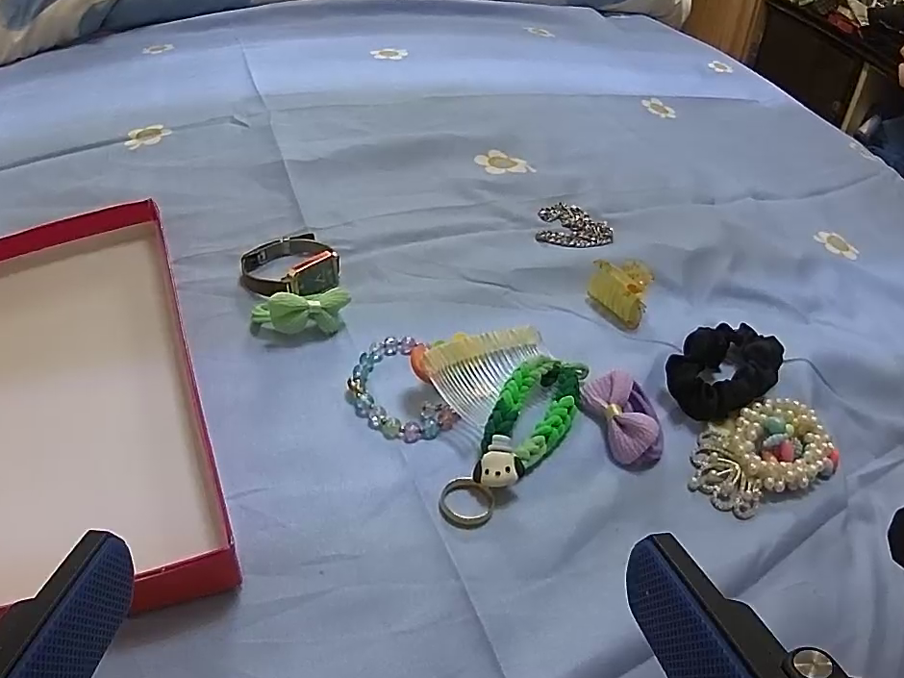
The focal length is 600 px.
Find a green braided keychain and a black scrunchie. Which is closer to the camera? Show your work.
Green braided keychain: pixel (506, 463), depth ≈ 24.6 cm
Black scrunchie: pixel (709, 401), depth ≈ 27.1 cm
Depths: 24.6 < 27.1
Answer: green braided keychain
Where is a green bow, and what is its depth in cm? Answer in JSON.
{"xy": [288, 311], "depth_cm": 30.8}
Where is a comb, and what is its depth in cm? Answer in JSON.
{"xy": [468, 366], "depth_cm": 30.1}
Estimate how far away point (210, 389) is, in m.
0.293
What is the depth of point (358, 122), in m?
0.523
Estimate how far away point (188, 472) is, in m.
0.254
